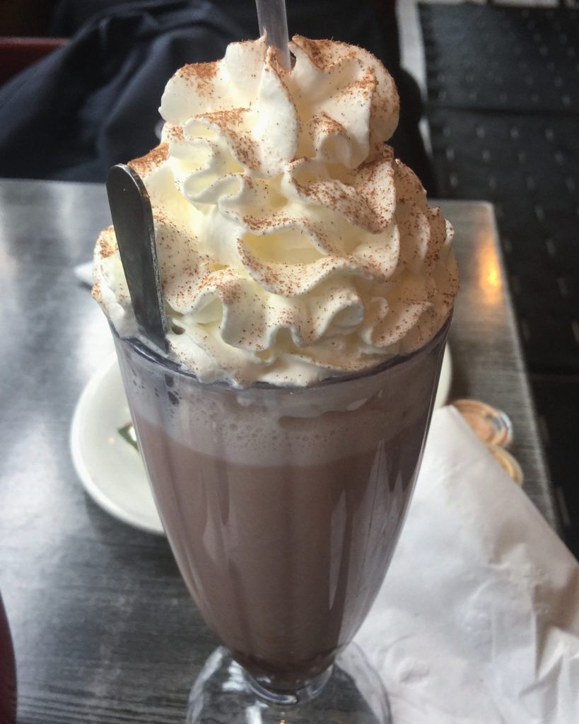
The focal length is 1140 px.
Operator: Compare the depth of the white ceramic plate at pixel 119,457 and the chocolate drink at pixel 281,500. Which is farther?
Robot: the white ceramic plate
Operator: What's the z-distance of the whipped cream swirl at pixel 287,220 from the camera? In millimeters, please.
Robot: about 291 mm
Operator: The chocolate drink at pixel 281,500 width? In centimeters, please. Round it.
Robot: about 8 cm
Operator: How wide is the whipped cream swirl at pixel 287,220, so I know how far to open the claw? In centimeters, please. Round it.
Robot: about 9 cm
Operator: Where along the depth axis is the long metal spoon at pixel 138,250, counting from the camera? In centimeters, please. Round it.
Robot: about 28 cm
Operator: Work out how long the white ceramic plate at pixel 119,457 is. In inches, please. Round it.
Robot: about 6 in
